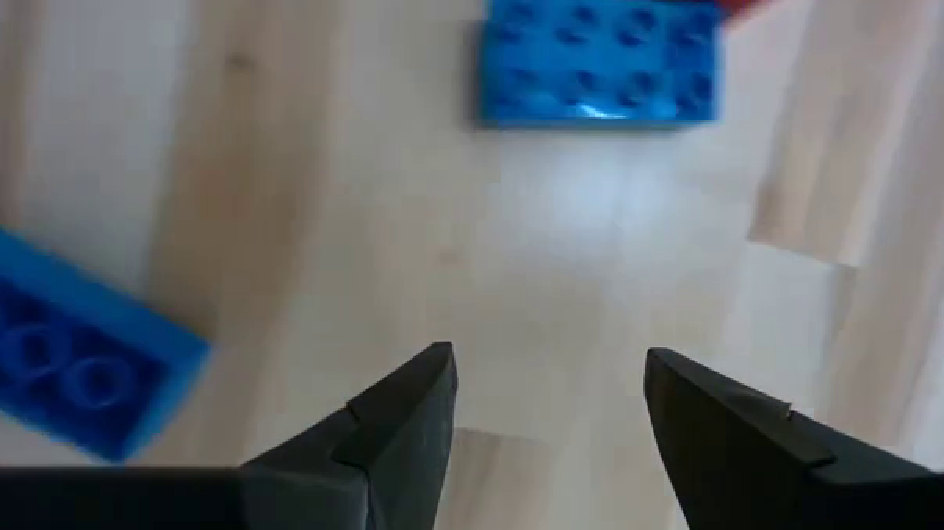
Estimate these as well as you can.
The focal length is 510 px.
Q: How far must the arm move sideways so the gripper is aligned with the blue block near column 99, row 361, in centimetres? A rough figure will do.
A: Left: 11 cm.
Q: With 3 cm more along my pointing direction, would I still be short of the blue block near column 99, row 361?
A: No.
